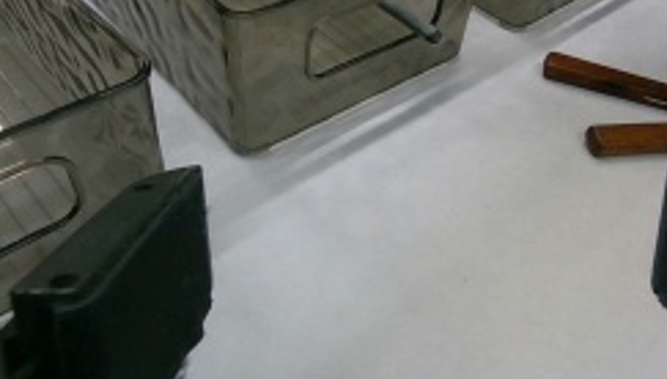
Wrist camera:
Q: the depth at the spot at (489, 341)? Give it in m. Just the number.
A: 0.22
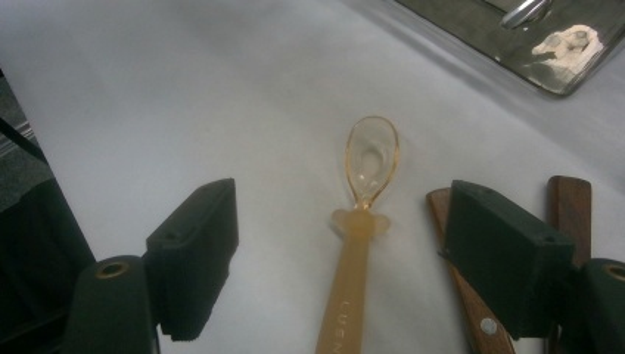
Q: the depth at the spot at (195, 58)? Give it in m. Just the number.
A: 0.23
